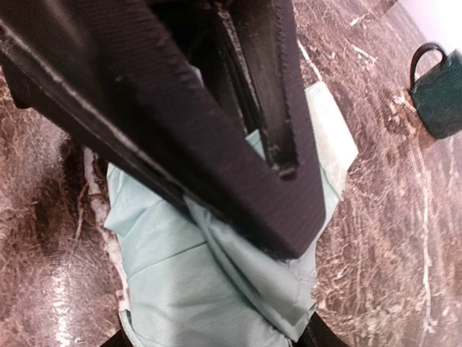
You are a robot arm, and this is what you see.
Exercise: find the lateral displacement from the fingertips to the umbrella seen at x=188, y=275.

0.3 inches left

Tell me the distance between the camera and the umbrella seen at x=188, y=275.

1.8 inches

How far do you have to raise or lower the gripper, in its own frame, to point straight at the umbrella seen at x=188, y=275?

1.9 inches up

